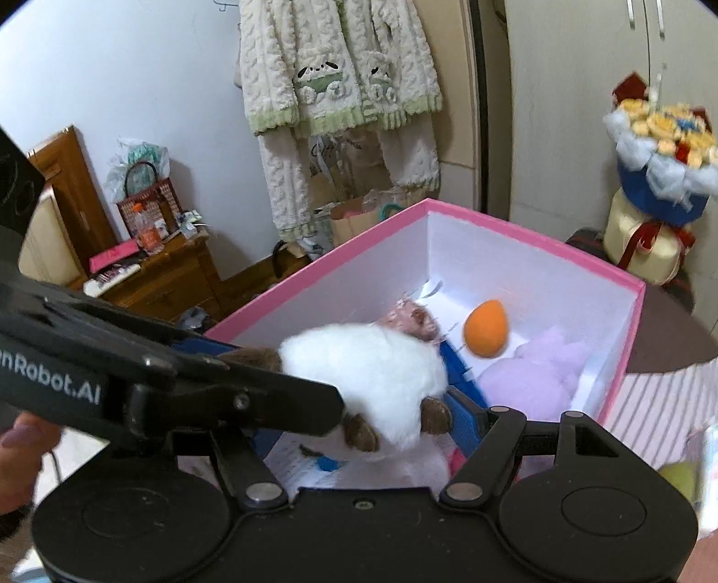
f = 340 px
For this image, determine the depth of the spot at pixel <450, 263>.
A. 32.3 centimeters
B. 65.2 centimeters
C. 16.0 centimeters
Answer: A.
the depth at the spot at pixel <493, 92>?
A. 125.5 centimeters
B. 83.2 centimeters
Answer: B.
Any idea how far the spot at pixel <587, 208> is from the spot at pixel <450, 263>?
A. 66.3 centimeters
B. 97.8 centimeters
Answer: A.
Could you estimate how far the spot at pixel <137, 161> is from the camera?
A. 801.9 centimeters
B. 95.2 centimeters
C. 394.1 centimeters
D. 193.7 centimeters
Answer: B.
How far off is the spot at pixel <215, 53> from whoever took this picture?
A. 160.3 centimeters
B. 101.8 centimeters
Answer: B.
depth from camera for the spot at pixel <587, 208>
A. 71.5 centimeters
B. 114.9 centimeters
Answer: A.
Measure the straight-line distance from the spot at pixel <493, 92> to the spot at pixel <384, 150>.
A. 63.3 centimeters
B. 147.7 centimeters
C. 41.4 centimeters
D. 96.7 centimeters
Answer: C.
